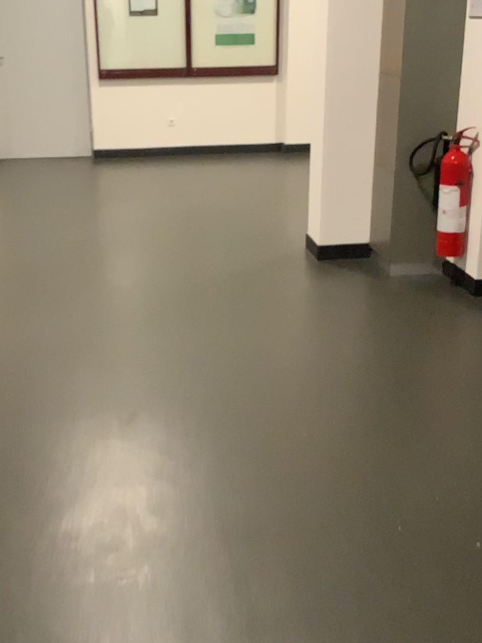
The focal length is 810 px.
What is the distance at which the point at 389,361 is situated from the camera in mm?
3469

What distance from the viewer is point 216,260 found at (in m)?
4.75

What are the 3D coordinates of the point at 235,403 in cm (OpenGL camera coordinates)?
(-2, -31, -311)

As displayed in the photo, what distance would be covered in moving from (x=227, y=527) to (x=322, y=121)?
9.25 feet

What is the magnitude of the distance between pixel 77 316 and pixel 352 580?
2.18 meters

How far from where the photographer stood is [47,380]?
3278 millimetres

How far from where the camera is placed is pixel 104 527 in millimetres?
2386

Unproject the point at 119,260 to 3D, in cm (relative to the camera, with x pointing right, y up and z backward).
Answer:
(-73, 36, -476)

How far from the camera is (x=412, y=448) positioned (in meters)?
2.81

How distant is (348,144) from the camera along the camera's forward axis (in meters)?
4.51

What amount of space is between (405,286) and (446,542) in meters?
2.17

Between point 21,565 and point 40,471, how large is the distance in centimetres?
48

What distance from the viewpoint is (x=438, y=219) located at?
422 centimetres

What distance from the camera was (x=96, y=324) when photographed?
3.85 meters

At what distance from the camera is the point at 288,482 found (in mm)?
2612

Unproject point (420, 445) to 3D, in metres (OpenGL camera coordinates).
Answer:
(0.61, -0.42, -2.83)
